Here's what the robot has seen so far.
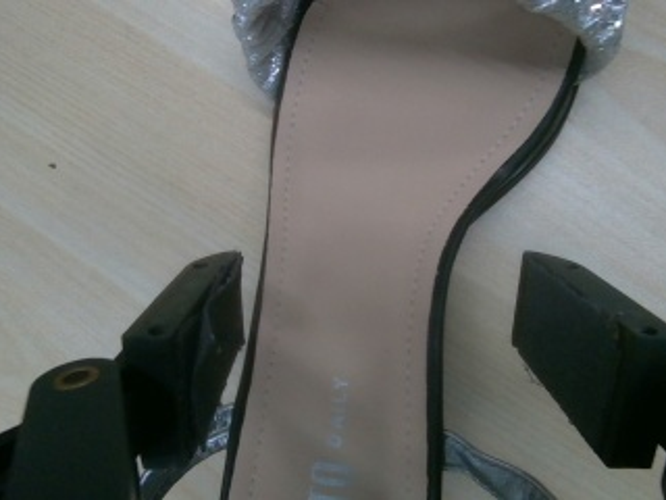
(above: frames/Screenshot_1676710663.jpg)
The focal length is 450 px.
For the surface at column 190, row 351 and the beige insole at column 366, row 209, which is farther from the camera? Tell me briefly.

It would be the beige insole at column 366, row 209.

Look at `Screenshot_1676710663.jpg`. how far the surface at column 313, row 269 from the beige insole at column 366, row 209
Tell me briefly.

roughly 0.025 m

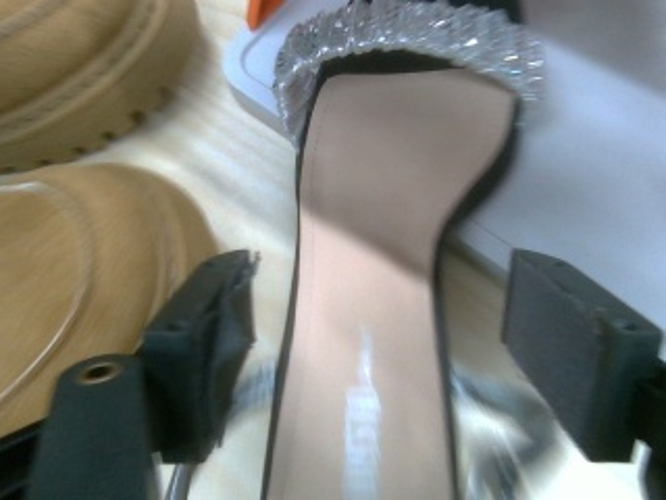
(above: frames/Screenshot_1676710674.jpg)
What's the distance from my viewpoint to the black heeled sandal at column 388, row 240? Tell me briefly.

It's 0.142 m away.

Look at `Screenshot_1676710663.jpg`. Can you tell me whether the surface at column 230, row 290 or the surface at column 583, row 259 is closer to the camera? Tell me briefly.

It looks like the surface at column 230, row 290 is nearer.

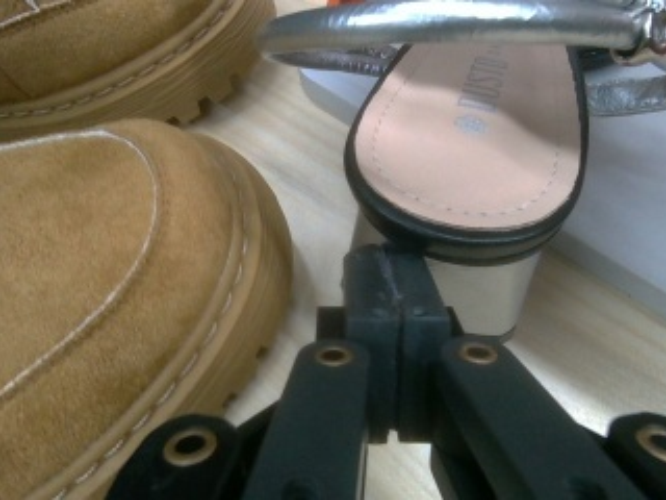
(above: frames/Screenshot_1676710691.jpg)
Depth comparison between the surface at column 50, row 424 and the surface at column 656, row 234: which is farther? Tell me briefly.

That would be the surface at column 656, row 234.

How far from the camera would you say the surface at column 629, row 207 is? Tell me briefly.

I'd say 0.149 m.

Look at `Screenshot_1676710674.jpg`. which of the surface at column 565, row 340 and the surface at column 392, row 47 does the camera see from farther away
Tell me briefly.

The surface at column 392, row 47, by depth.

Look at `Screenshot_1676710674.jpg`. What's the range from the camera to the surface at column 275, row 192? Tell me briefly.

0.203 m from the camera.

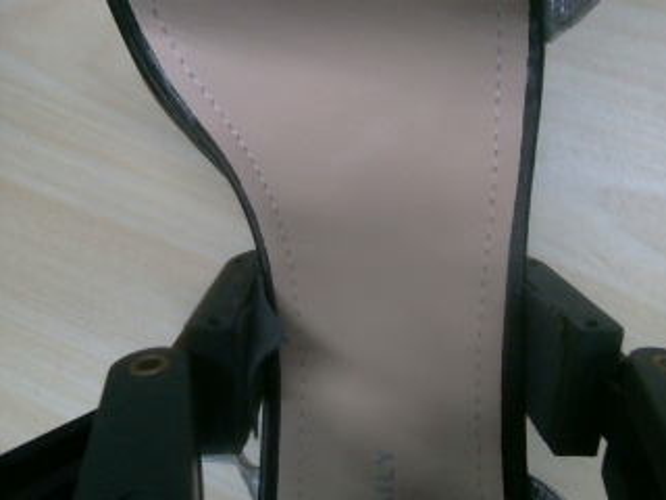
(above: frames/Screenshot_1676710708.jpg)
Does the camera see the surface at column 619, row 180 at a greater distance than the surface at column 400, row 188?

yes

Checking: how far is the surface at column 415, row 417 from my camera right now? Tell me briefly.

It's about 0.091 m away.

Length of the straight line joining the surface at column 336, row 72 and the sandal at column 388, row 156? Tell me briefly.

0.019 m or so.

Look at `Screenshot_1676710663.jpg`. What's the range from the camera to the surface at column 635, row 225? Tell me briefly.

0.140 m, roughly.

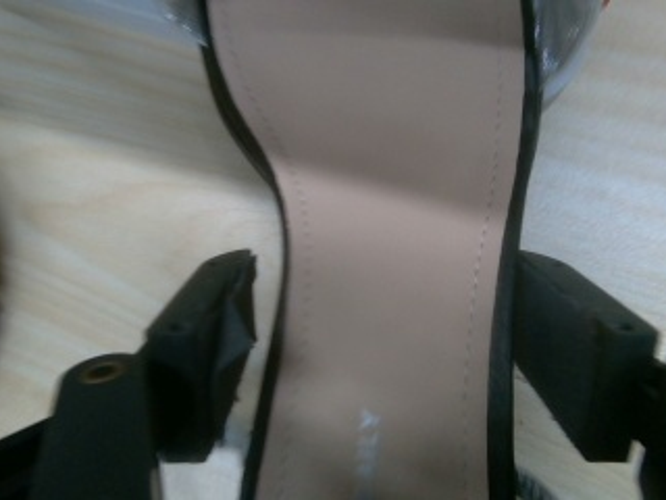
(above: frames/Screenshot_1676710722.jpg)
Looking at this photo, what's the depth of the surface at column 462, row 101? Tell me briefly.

I'd estimate 0.093 m.

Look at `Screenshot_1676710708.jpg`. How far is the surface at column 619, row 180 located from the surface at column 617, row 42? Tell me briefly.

Around 0.043 m.

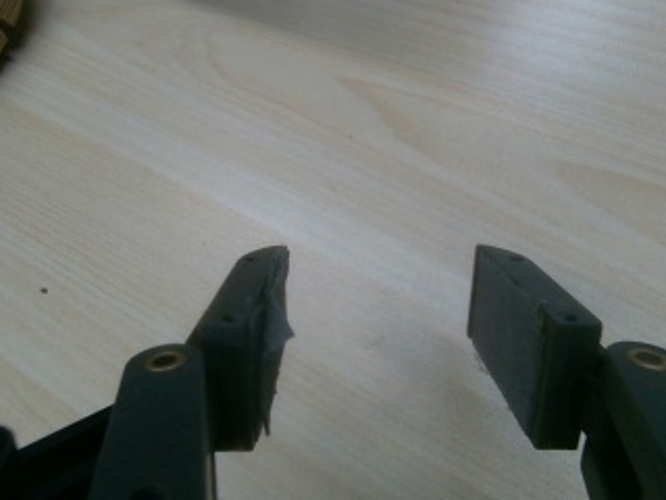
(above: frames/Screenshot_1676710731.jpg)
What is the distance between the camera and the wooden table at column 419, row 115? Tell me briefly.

Around 0.171 m.

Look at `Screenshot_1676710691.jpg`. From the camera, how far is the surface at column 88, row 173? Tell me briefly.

0.118 m from the camera.

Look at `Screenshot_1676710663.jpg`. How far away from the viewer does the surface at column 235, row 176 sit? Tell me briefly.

About 0.157 m from the camera.

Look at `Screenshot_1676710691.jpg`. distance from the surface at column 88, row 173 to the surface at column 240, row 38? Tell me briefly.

Straight line: 0.103 m.

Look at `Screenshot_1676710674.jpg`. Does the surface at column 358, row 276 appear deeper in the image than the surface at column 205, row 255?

no

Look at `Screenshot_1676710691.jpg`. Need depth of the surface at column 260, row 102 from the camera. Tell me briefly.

That's 0.210 m.

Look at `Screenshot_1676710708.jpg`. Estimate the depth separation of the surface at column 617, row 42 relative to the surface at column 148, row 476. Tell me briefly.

Just about 0.091 m.

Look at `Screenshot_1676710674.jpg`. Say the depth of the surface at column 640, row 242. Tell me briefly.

That's 0.166 m.

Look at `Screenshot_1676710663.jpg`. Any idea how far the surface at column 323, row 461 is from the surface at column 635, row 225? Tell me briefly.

Approximately 0.121 m.

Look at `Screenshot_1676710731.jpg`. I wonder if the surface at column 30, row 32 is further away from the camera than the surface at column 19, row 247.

yes

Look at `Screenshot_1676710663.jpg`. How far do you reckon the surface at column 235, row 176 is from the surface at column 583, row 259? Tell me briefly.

0.118 m or so.

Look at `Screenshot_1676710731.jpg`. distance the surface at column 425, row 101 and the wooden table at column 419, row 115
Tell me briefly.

About 0.007 m.

